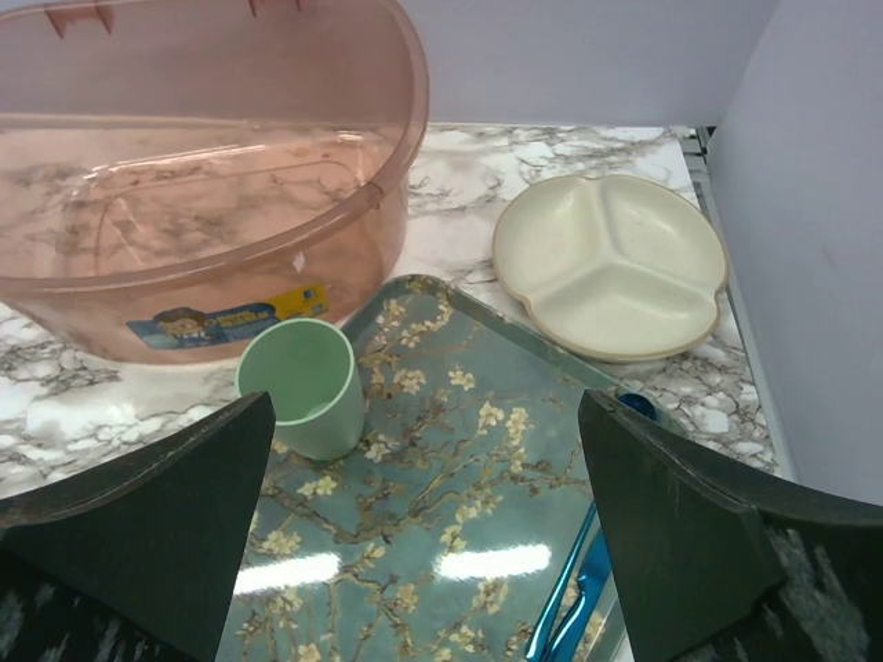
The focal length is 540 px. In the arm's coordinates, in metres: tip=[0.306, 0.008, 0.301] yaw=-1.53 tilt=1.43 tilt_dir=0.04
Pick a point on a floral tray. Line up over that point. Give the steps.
Floral tray: at (421, 545)
Spot straight below the gripper: (441, 569)
Gap right in the image ≈ -0.015 m
Gap up in the image ≈ 0.017 m
Image right, in the arm's axes = (cos(yaw), sin(yaw)) = (cos(-1.53), sin(-1.53)) = (0.041, -0.999)
Image up, in the arm's axes = (-sin(yaw), cos(yaw)) = (0.999, 0.041)
Move = gap right × image right + gap up × image up = -0.015 × (0.041, -0.999) + 0.017 × (0.999, 0.041) = (0.016, 0.016) m
Target = tip + move = (0.306, 0.008) + (0.016, 0.016) = (0.322, 0.024) m
Length of the move = √(0.016² + 0.016²) = 0.023 m
Lined up before the move (within 0.02 m)? 0.023 ≥ 0.02, so no
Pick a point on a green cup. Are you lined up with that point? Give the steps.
Green cup: at (301, 359)
Spot straight below the gripper: (441, 569)
Gap right in the image ≈ -0.100 m
Gap up in the image ≈ 0.131 m
Image right, in the arm's axes = (cos(yaw), sin(yaw)) = (cos(-1.53), sin(-1.53)) = (0.041, -0.999)
Image up, in the arm's axes = (-sin(yaw), cos(yaw)) = (0.999, 0.041)
Move = gap right × image right + gap up × image up = -0.100 × (0.041, -0.999) + 0.131 × (0.999, 0.041) = (0.127, 0.105) m
Target = tip + move = (0.306, 0.008) + (0.127, 0.105) = (0.433, 0.113) m
Length of the move = √(0.127² + 0.105²) = 0.165 m
Lined up (within 0.02 m)? 0.165 ≥ 0.02, so no
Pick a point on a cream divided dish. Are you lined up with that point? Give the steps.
Cream divided dish: at (614, 262)
Spot straight below the gripper: (441, 569)
Gap right in the image ≈ 0.157 m
Gap up in the image ≈ 0.248 m
Image right, in the arm's axes = (cos(yaw), sin(yaw)) = (cos(-1.53), sin(-1.53)) = (0.041, -0.999)
Image up, in the arm's axes = (-sin(yaw), cos(yaw)) = (0.999, 0.041)
Move = gap right × image right + gap up × image up = 0.157 × (0.041, -0.999) + 0.248 × (0.999, 0.041) = (0.254, -0.147) m
Target = tip + move = (0.306, 0.008) + (0.254, -0.147) = (0.560, -0.139) m
Length of the move = √(0.254² + (-0.147)²) = 0.293 m
Lined up (within 0.02 m)? 0.293 ≥ 0.02, so no
